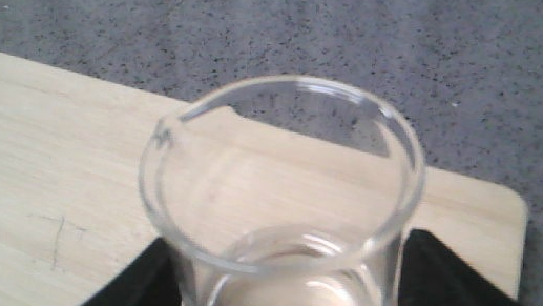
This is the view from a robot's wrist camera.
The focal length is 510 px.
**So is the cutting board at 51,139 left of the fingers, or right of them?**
left

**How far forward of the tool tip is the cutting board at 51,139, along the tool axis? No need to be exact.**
8 centimetres

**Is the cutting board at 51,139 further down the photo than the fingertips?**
no

